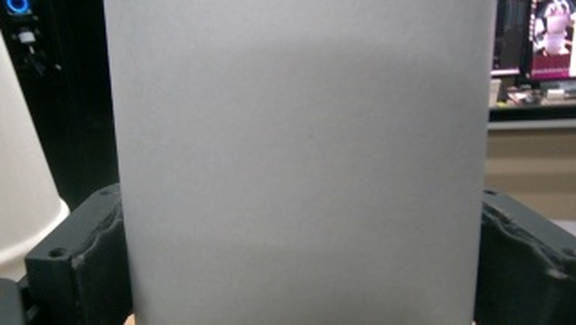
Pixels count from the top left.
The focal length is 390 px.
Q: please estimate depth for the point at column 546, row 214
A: 149.7 cm.
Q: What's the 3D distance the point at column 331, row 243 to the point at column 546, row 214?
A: 173.5 cm.
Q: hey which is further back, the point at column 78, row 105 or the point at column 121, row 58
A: The point at column 78, row 105.
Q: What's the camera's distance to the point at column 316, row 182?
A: 5.3 cm.
